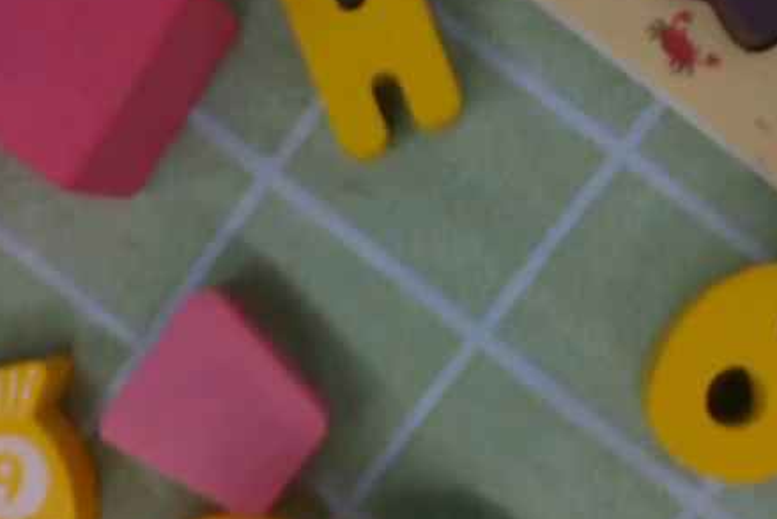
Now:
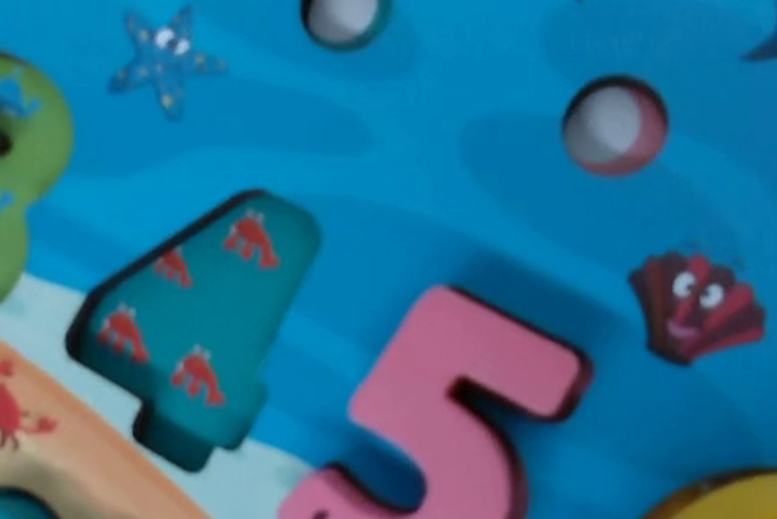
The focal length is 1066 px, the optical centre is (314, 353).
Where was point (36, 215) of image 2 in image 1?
out of view
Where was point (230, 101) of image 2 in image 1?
out of view
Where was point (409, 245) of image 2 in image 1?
out of view
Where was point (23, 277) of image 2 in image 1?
out of view
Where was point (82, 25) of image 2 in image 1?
out of view
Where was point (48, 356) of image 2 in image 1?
out of view
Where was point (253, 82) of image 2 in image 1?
out of view
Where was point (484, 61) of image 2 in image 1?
out of view
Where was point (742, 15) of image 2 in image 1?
out of view
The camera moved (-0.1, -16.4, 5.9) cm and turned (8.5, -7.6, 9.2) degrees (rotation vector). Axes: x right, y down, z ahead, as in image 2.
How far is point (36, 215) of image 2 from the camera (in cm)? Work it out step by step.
Match in image 1: out of view, so can't triangulate
Depth by eye ~ 16.1 cm
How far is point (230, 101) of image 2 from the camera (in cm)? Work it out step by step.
Match in image 1: out of view, so can't triangulate
Depth by eye ~ 15.4 cm
